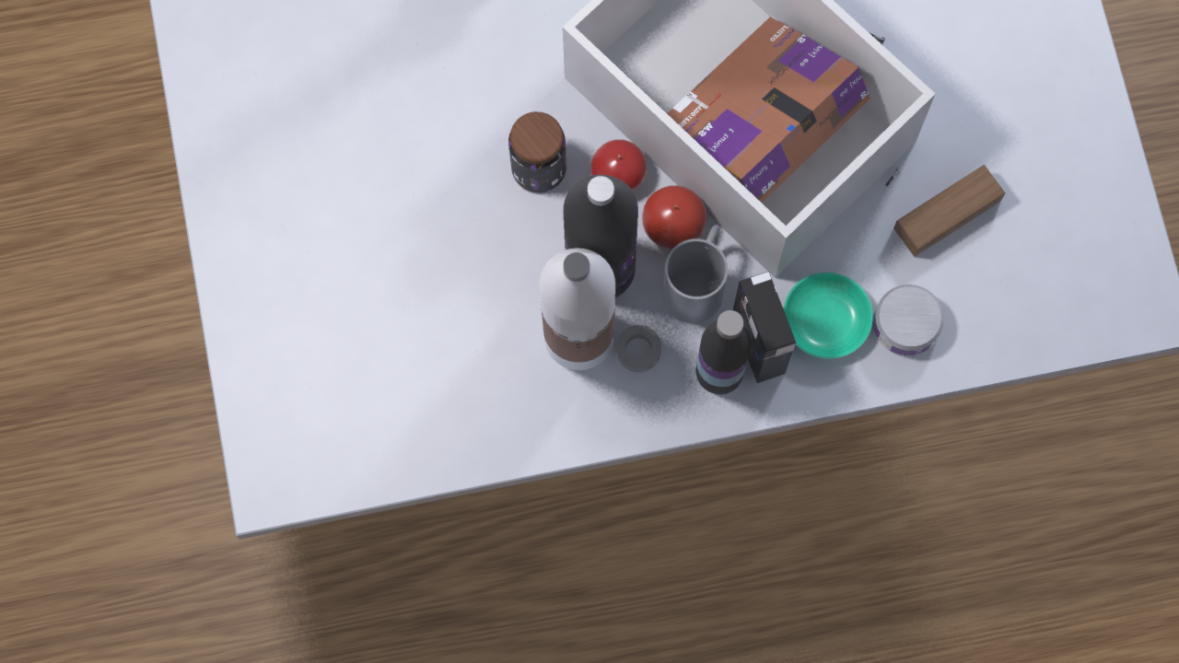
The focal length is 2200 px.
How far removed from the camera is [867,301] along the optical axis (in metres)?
2.75

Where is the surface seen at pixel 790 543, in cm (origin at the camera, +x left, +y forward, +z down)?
(-30.9, 337.8, 32.6)

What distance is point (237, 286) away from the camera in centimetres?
278.3

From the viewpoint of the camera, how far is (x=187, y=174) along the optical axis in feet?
9.26

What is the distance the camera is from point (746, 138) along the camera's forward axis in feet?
8.89

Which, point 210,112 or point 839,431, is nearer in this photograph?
point 210,112

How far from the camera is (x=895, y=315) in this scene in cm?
273.3

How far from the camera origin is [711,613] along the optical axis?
131.91 inches

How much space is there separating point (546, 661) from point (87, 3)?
131.7cm

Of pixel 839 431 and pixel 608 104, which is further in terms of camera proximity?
pixel 839 431

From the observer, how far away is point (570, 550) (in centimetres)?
337.7

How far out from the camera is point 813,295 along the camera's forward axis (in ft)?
9.09

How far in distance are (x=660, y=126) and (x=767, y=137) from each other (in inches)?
5.26

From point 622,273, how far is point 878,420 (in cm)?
87.1

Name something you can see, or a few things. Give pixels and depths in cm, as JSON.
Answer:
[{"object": "can", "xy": [908, 319], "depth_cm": 273.1}, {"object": "block", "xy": [949, 210], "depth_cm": 276.8}]

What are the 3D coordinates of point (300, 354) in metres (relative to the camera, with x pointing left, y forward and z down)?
(0.362, 2.760, 0.029)

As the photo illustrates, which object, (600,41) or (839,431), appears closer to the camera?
(600,41)

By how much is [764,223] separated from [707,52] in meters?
0.32
